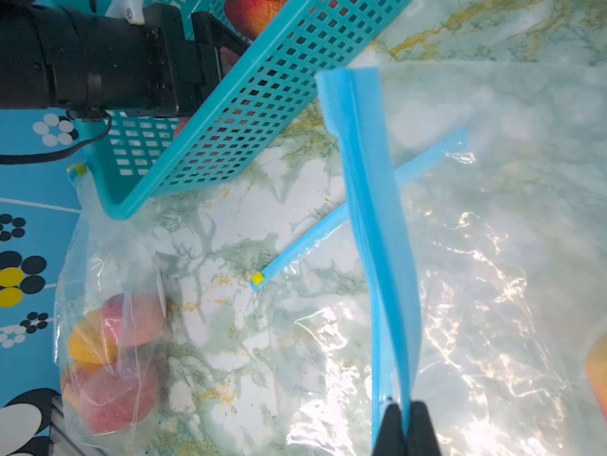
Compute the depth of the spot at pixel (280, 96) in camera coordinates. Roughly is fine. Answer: I'd say 0.28 m.
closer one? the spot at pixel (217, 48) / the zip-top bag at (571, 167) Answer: Closer: the zip-top bag at (571, 167)
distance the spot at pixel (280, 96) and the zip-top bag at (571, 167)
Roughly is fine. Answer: Approximately 0.22 m.
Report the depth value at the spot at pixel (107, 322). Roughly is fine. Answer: It's about 0.44 m away.
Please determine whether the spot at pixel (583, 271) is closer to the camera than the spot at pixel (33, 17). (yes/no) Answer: Yes.
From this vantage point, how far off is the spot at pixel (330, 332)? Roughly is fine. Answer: Somewhere near 0.31 m.
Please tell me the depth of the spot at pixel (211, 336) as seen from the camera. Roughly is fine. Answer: I'd estimate 0.42 m.
